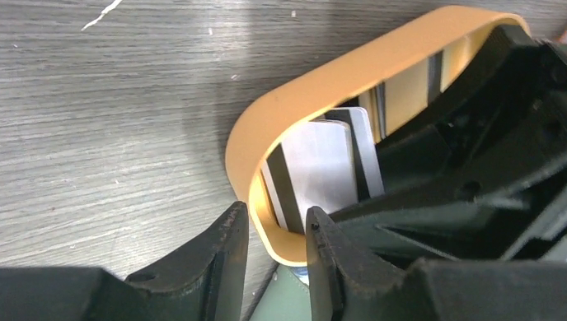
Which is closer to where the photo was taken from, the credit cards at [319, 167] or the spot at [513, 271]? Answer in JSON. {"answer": "spot at [513, 271]"}
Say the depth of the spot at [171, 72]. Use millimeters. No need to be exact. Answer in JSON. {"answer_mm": 159}
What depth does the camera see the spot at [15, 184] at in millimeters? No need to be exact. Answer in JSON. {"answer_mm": 151}
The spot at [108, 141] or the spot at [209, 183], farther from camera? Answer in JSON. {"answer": "spot at [209, 183]"}
